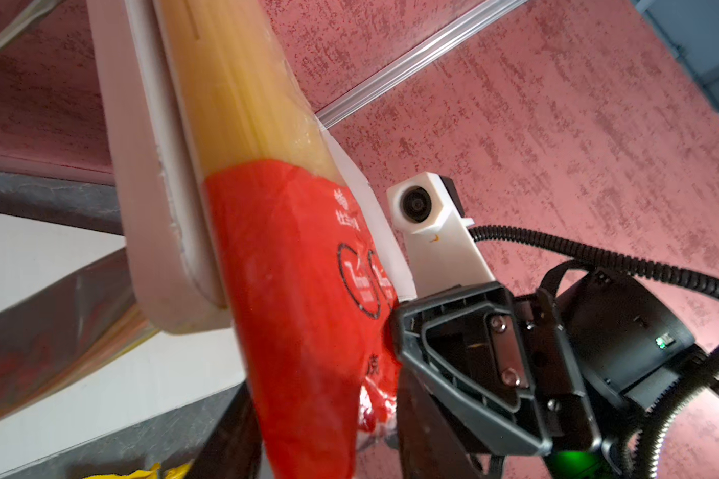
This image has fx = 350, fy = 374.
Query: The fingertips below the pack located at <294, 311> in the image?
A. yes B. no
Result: A. yes
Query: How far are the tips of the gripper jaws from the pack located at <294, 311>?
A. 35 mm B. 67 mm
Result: A. 35 mm
